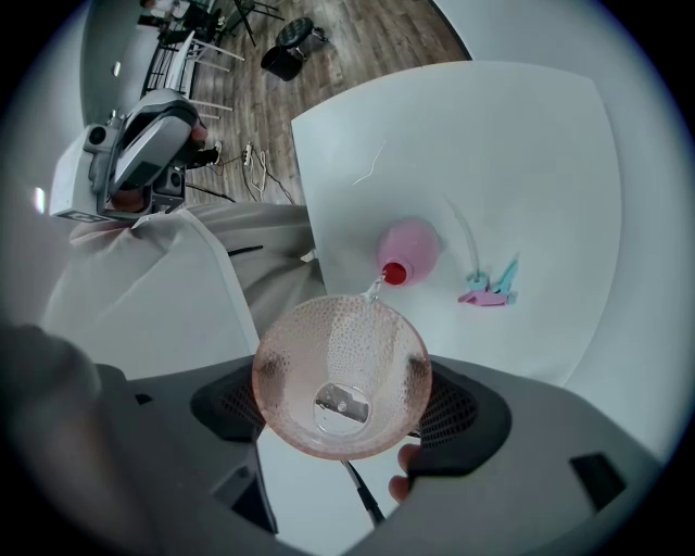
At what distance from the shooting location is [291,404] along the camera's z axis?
6.9 centimetres

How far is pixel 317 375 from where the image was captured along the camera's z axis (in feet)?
0.243

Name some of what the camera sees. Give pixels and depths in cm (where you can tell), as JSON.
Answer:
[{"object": "container", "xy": [412, 248]}, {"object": "pink cup", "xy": [338, 344], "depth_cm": 7.4}, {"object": "table", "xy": [520, 162]}]

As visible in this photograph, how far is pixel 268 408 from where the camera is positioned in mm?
63

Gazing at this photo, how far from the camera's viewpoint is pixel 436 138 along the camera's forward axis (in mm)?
187

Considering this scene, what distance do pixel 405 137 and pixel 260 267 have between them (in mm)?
339

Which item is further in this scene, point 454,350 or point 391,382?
point 454,350

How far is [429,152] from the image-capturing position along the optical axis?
0.200 m

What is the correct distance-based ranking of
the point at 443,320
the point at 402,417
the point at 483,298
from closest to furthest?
the point at 402,417 → the point at 483,298 → the point at 443,320

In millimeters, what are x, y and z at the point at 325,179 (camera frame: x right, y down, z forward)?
(-35, -184, 288)

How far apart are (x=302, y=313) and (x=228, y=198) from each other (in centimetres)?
220.0

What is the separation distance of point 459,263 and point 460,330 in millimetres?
134

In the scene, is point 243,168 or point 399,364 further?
point 243,168

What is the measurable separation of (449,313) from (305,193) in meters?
0.366

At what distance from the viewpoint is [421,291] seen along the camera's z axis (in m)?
0.282

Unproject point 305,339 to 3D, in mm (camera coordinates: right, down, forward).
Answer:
(-18, 30, 73)

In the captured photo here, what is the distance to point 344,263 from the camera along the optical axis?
1.088ft

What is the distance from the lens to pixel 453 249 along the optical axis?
233mm
